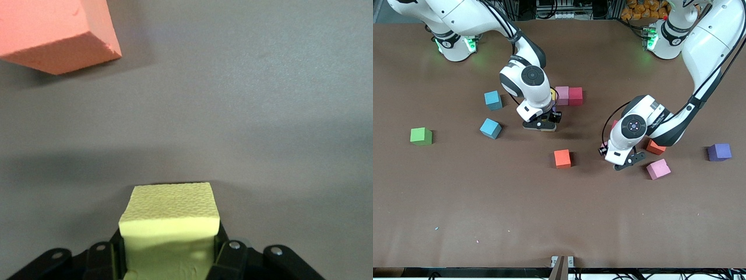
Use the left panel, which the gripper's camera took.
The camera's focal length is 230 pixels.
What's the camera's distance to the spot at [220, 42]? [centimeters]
approximately 18.0 cm
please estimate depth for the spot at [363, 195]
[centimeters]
approximately 18.6 cm
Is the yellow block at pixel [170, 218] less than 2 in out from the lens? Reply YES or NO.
NO
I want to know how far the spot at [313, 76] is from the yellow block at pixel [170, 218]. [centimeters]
approximately 15.5 cm
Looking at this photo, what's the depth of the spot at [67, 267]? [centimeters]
approximately 10.5 cm
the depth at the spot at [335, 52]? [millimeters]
approximately 176 mm
